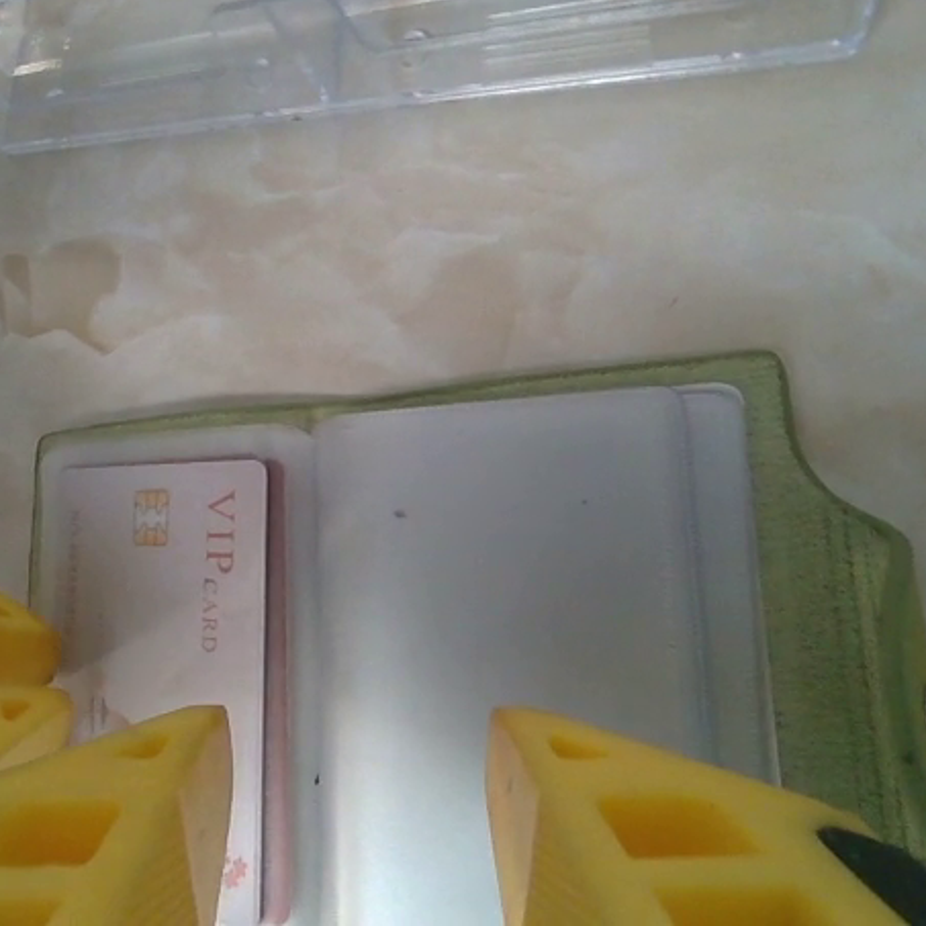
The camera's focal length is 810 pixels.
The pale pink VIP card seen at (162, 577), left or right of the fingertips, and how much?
Left: 4.0cm
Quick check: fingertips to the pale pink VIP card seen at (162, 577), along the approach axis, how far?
6.7cm
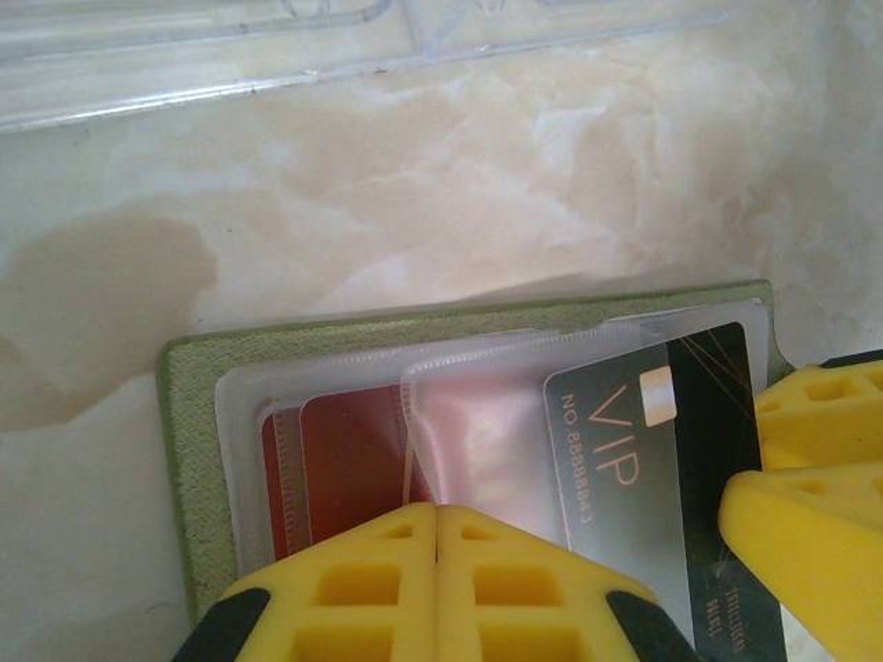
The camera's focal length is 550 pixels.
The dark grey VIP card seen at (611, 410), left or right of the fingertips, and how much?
Right: 3.3cm
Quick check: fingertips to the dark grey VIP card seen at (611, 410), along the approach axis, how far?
1.8cm
